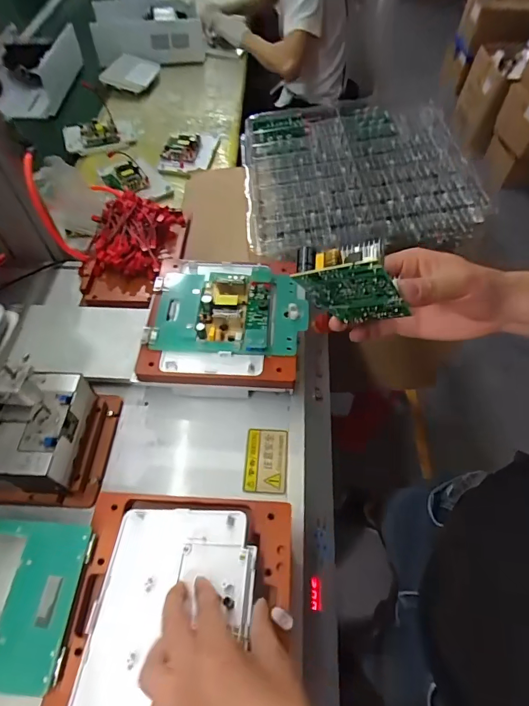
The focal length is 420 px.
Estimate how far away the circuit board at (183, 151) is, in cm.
109.9
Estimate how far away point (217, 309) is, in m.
0.54
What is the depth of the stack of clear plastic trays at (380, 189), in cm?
76.1
